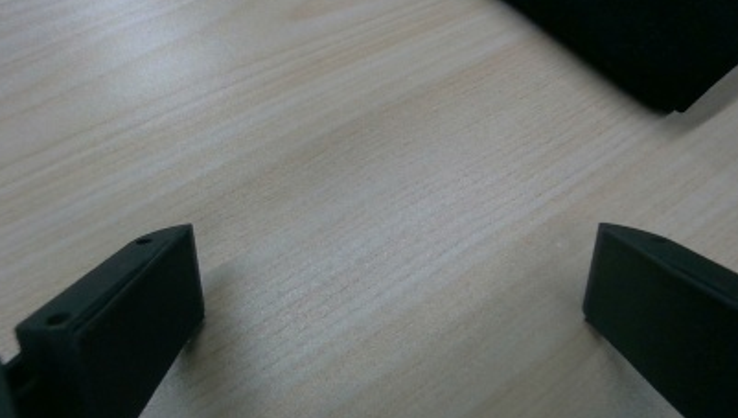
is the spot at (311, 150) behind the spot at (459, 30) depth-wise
No.
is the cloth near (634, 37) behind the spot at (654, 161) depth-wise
Yes.
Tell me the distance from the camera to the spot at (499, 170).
Approximately 121 mm.
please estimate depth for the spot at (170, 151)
Maybe 119 mm.
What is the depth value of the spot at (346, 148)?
Approximately 122 mm.
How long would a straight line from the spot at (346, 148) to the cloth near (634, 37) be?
~114 mm
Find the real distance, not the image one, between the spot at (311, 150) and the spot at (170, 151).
About 43 mm.
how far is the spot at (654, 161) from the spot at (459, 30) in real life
Close to 79 mm.
